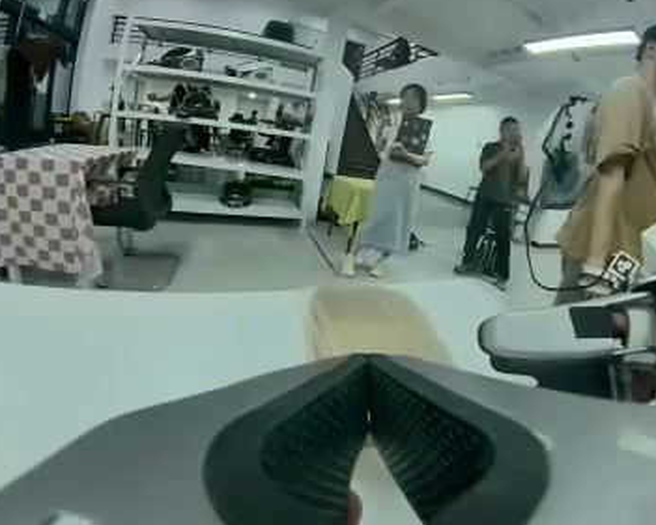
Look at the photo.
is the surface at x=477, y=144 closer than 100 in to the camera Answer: no
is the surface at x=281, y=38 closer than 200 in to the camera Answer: yes
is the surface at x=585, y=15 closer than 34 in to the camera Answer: no
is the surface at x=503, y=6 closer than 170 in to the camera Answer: yes
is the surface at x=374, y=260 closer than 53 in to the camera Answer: no
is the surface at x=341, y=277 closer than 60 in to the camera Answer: no
